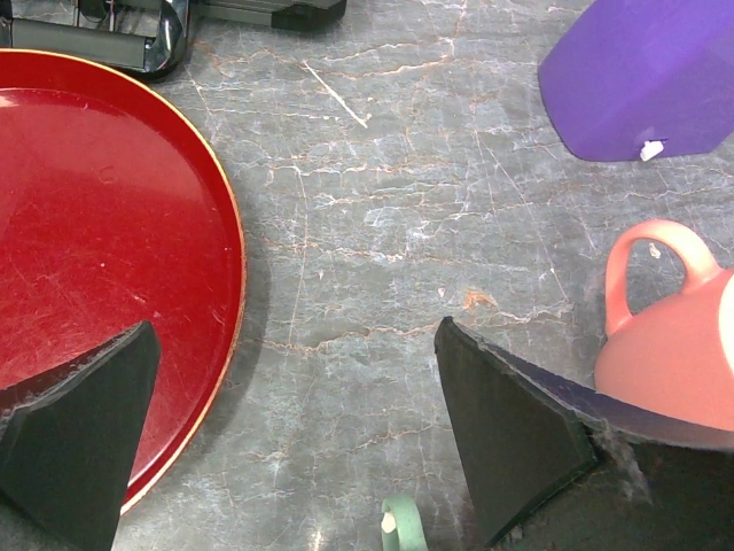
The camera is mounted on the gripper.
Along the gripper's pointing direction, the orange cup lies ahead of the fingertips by 2 cm.
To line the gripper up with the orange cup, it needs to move 16 cm right.
